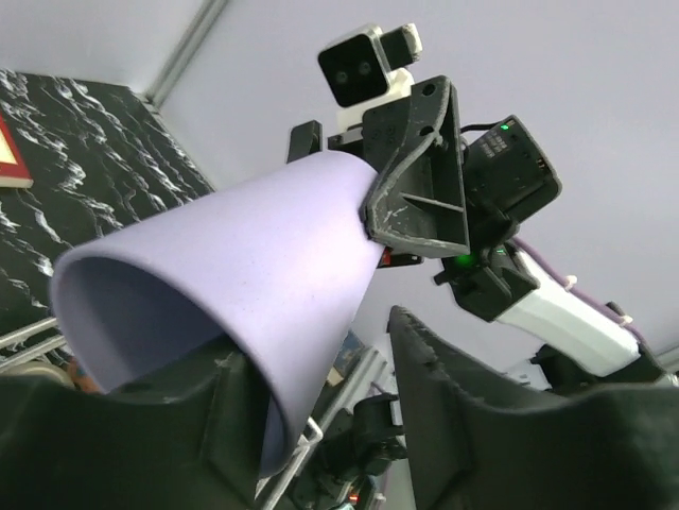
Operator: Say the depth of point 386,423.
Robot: 540 mm
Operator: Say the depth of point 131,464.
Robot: 51 mm
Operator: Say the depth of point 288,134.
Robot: 836 mm
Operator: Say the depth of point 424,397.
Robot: 94 mm
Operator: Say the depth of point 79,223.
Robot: 564 mm
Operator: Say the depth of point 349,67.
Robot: 272 mm
